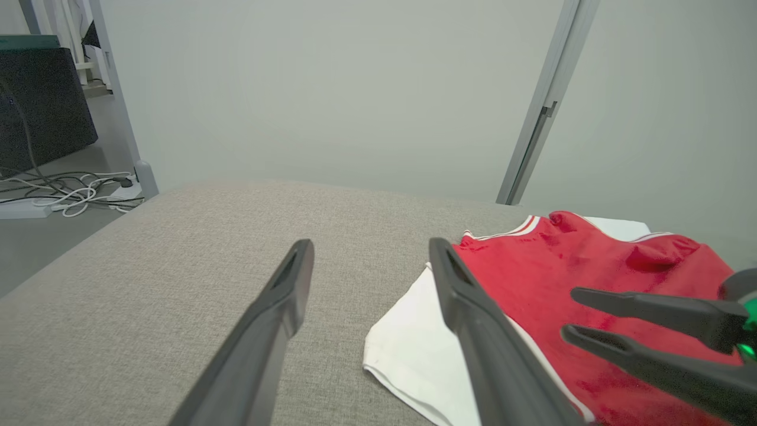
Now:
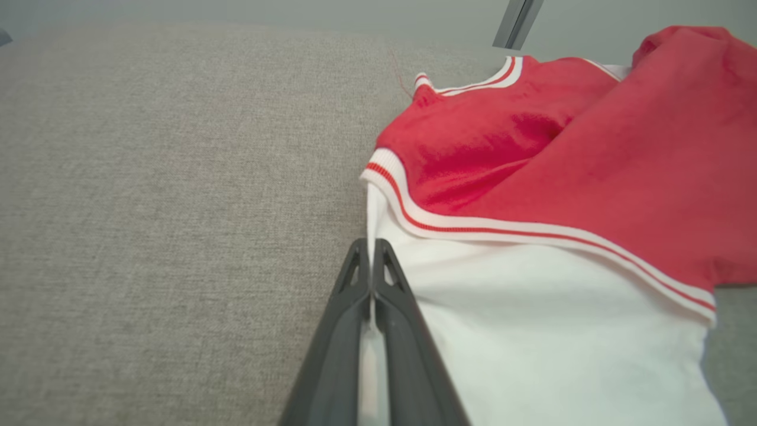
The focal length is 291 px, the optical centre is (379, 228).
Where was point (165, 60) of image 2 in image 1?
[289, 210]
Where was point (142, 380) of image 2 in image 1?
[297, 375]
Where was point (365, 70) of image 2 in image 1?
[406, 221]
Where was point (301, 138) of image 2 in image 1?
[371, 262]
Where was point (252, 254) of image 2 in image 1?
[348, 321]
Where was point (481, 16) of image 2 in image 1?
[486, 176]
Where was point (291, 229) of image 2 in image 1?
[368, 310]
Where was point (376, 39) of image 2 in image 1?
[412, 200]
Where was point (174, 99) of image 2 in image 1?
[299, 234]
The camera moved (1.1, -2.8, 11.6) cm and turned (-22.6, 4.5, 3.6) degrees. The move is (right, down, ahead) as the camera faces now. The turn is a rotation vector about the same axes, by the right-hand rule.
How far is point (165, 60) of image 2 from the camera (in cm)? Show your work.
Same point in image 1: (289, 210)
Lens distortion: too large to triangulate
Estimated depth: about 20.6 cm
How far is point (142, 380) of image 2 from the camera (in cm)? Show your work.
Same point in image 1: (297, 375)
Lens distortion: too large to triangulate
Estimated depth: about 9.0 cm
